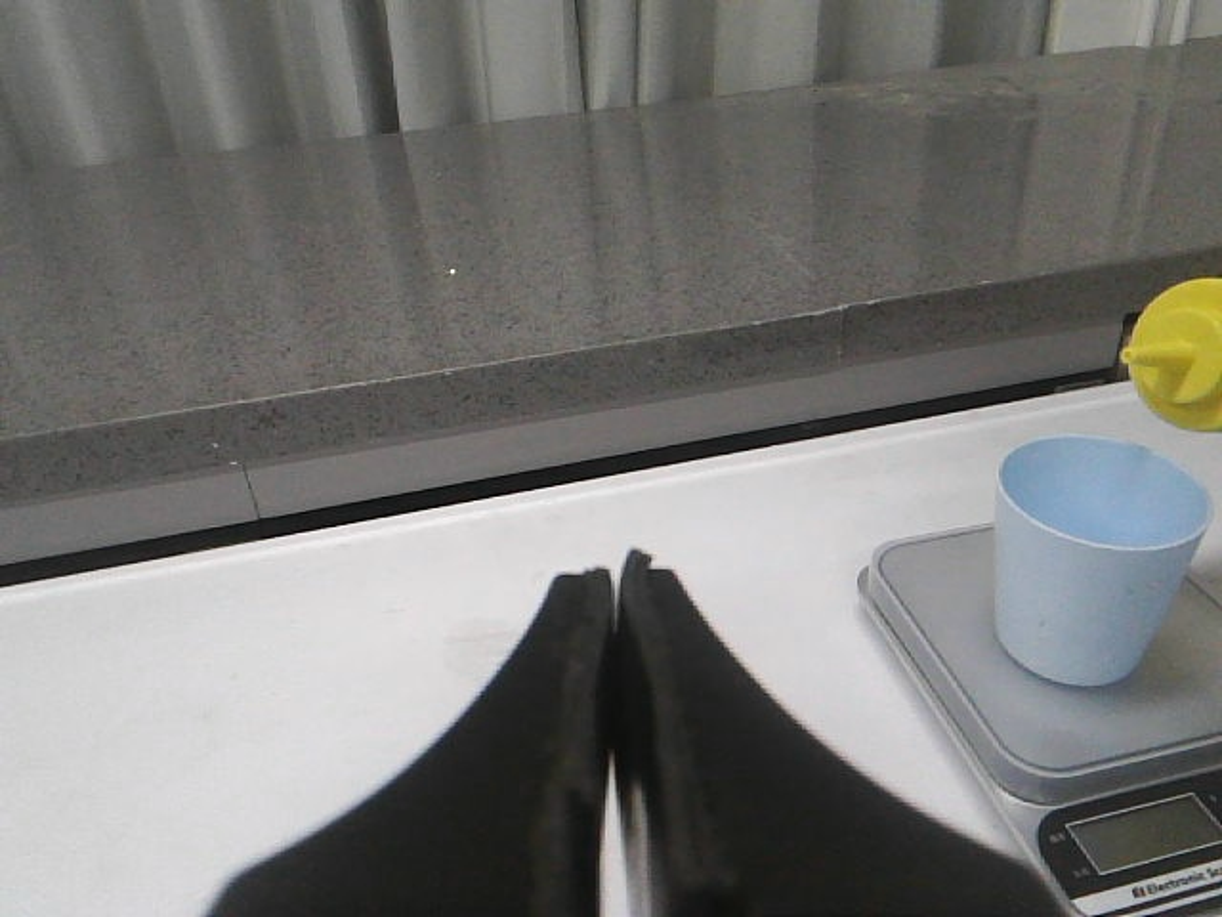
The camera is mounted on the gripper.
how long the cup at (1100, 524) is? A rough figure will do.
Answer: 10 centimetres
How far is the cup at (1100, 524) from where the picture was taken? A rough figure will do.
Answer: 40 centimetres
Quick check: how far is the scale at (1100, 774) from the cup at (1100, 524)? A rough figure will do.
Answer: 10 centimetres
